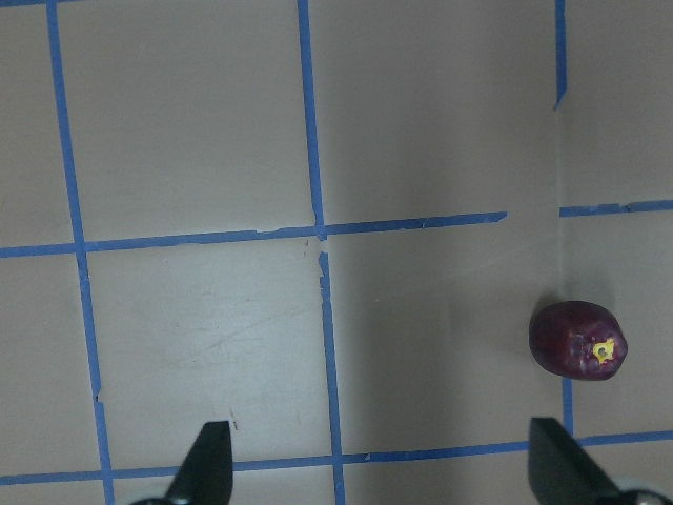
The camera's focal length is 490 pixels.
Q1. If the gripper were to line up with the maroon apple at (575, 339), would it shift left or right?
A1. Right, I think.

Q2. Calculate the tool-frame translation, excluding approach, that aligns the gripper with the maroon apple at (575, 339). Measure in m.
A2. It's 0.196 meters to the right and 0.046 meters down in the gripper's frame.

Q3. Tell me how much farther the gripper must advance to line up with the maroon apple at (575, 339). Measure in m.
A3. The maroon apple at (575, 339) is 0.266 meters ahead.

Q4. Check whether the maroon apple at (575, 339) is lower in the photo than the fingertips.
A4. No.

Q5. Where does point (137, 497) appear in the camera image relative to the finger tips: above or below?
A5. In the camera image, point (137, 497) is below the finger tips.

